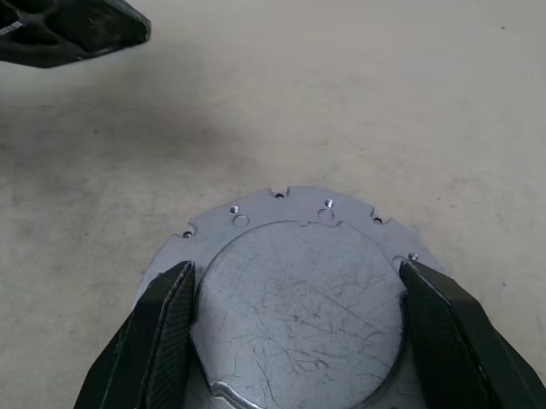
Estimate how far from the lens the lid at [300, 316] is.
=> Looking through the camera, the lid at [300, 316] is about 9.4 centimeters away.
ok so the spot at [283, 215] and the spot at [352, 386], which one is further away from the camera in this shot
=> Given the spot at [283, 215] and the spot at [352, 386], the farther one from the lens is the spot at [283, 215].
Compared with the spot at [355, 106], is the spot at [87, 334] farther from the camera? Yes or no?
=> no
